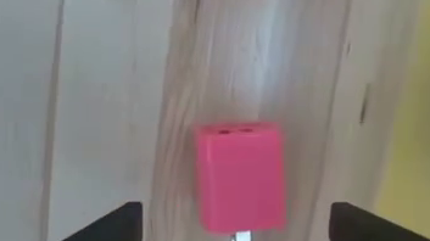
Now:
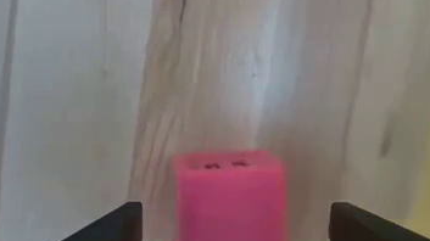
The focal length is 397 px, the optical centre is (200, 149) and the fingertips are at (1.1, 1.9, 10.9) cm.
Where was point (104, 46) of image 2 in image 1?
[134, 37]
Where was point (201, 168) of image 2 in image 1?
[215, 133]
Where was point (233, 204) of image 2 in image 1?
[242, 160]
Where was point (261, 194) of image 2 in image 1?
[264, 151]
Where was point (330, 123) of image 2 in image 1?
[318, 97]
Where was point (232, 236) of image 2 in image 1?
[241, 185]
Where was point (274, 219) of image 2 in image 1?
[275, 171]
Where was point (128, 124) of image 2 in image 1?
[154, 100]
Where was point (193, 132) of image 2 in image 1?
[207, 105]
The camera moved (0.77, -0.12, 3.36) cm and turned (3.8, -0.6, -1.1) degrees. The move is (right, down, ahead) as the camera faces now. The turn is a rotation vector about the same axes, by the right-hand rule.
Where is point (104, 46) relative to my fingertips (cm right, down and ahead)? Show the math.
In image 1: (134, 37)
Lens distortion: small
Corrected for the turn = (134, 37) rotated by (-3.8, 0.6, 1.1) degrees = (141, 64)
Disparity in x = 141 - 104 = 37 px
Pixels from centre = 141 - 200 = -59 px
Depth = (focal length × move right - pixels from centre × move ahead) / disparity = (397 × 0.77 - (-59) × 3.36) / 37 = (305.69 - (-198.24)) / 37 = 503.93 / 37 = 13.6 cm
Right of the camera = (x - centre x) × depth / focal length = (104 - 200) × 13.6 / 397 = -3.3 cm
Down from the camera = (y - centre y) × depth / focal length = (46 - 149) × 13.6 / 397 = -3.5 cm
From the fingertips = (right, down, depth) - fingertips = (-3.3, -3.5, 13.6) - (1.1, 1.9, 10.9) = (-4.4, -5.4, 2.7) cm
Between the fingers? no
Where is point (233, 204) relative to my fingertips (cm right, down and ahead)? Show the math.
In image 1: (242, 160)
Lens distortion: small
Corrected for the turn = (242, 160) rotated by (-3.8, 0.6, 1.1) degrees = (246, 187)
Disparity in y = 187 - 204 = -17 px
Pixels from centre = 187 - 149 = 38 px
Depth = (focal length × move down - pixels from centre × move ahead) / disparity = (397 × (-0.12) - 38 × 3.36) / (-17) = (-47.64 - 127.68) / (-17) = -175.32 / (-17) = 10.3 cm
Right of the camera = (x - centre x) × depth / focal length = (233 - 200) × 10.3 / 397 = 0.9 cm
Down from the camera = (y - centre y) × depth / focal length = (204 - 149) × 10.3 / 397 = 1.4 cm
From the fingertips = (right, down, depth) - fingertips = (0.9, 1.4, 10.3) - (1.1, 1.9, 10.9) = (-0.2, -0.5, -0.6) cm
Between the fingers? yes
